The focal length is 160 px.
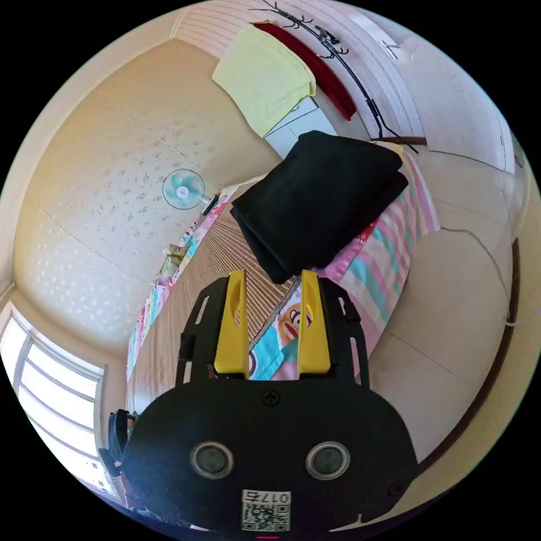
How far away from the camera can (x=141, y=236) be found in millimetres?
1155

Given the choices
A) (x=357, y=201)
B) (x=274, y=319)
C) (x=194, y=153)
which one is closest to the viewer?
(x=357, y=201)

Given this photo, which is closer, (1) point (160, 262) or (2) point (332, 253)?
(2) point (332, 253)

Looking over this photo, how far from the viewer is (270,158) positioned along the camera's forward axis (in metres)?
1.406

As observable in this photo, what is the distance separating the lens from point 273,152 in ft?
4.556

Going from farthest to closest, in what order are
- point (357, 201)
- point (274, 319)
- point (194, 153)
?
1. point (194, 153)
2. point (274, 319)
3. point (357, 201)

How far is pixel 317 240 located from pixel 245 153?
1.628 m

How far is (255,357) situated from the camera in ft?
0.804

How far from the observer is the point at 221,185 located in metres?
1.324

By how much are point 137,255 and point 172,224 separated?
462mm

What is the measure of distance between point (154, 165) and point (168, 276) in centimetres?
102.5

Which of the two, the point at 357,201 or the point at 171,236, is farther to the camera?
the point at 171,236

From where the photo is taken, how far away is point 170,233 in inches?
51.06

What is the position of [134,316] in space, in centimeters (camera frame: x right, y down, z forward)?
(-155.2, 45.7, 134.6)

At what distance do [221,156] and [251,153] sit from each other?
1.028ft

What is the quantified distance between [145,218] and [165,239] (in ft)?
0.940

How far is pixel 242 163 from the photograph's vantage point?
131.7 centimetres

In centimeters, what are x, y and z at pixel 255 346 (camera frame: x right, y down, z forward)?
(-2.8, 12.1, 25.5)

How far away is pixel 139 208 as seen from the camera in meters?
1.055

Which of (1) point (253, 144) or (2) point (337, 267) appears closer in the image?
(2) point (337, 267)

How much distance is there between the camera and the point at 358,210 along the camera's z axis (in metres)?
0.189

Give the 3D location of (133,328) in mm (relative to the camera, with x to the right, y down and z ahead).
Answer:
(-1625, 622, 1372)

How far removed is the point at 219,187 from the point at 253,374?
61.35 inches
